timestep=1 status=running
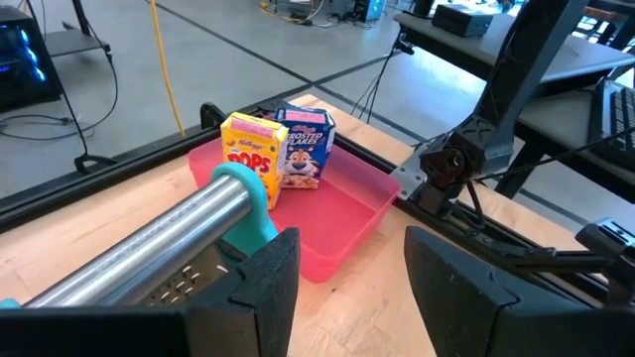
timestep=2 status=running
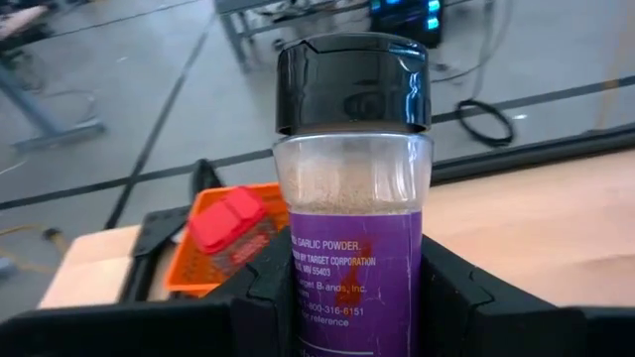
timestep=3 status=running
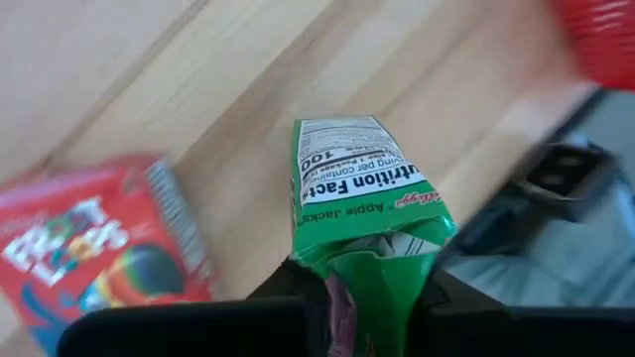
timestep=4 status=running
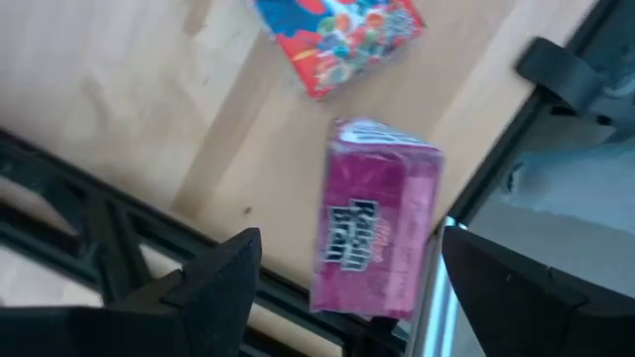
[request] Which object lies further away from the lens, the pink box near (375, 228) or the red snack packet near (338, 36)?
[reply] The more distant is the red snack packet.
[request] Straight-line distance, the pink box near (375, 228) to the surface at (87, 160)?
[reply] Around 23.9 cm, point to point.
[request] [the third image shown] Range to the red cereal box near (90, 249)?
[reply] That's 14.0 cm.
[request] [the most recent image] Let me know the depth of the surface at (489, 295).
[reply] The surface at (489, 295) sits about 8.1 cm away.
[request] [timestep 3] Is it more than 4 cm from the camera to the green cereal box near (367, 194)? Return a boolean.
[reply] true
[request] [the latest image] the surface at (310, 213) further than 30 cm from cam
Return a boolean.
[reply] false
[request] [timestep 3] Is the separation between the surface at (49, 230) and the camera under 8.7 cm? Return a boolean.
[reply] false
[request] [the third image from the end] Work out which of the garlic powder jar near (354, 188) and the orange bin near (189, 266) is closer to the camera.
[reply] The nearer one is the garlic powder jar.
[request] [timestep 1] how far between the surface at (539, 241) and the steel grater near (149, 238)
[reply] Roughly 57.2 cm.
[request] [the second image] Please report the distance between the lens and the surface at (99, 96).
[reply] The camera is 271.2 cm from the surface at (99, 96).
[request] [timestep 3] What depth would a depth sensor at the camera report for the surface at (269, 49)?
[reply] It's about 16.9 cm away.
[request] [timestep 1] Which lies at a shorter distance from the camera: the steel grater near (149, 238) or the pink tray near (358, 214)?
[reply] The nearer one is the steel grater.
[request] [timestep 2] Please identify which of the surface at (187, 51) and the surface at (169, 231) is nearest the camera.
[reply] The surface at (169, 231) is nearer.
